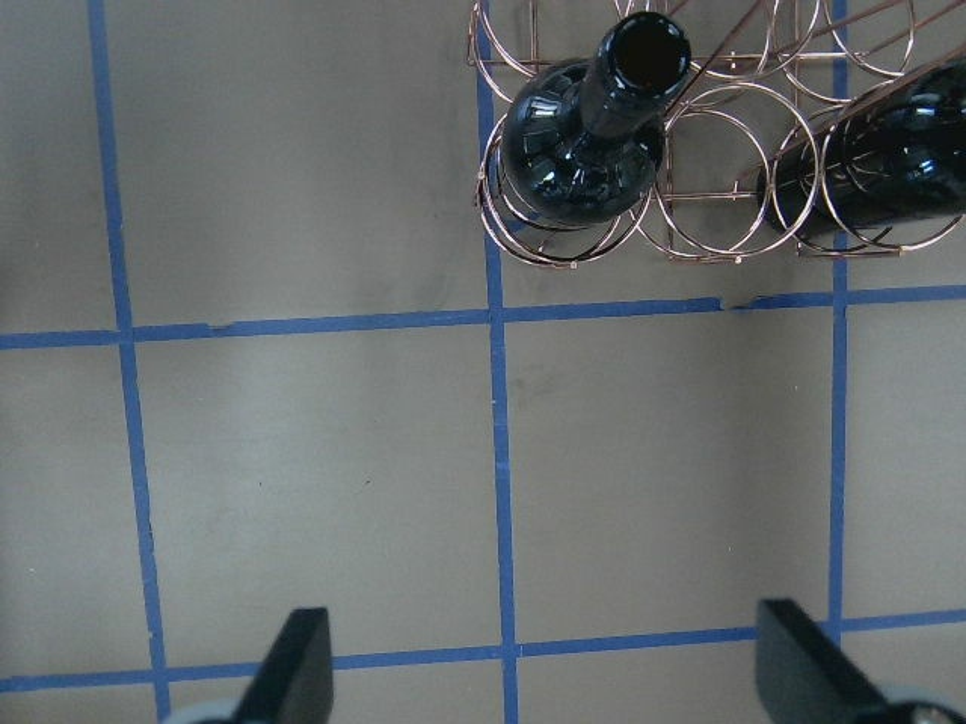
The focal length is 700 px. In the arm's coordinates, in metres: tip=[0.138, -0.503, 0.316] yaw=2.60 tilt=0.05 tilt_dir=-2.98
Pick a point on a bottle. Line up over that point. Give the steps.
Bottle: at (581, 147)
Going straight down, the gripper lands at: (486, 420)
Gap right in the picture ≈ 0.032 m
Gap up in the picture ≈ 0.136 m
Picture right, in the arm's axes = (cos(yaw), sin(yaw)) = (cos(2.60), sin(2.60)) = (-0.857, 0.516)
Picture up, in the arm's axes = (-sin(yaw), cos(yaw)) = (-0.516, -0.857)
Move = gap right × picture right + gap up × picture up = 0.032 × (-0.857, 0.516) + 0.136 × (-0.516, -0.857) = (-0.098, -0.100) m
Target = tip + move = (0.138, -0.503) + (-0.098, -0.100) = (0.040, -0.603) m
Length of the move = √((-0.098)² + (-0.100)²) = 0.140 m
Already lined up (within 0.02 m)? 0.140 ≥ 0.02, so no
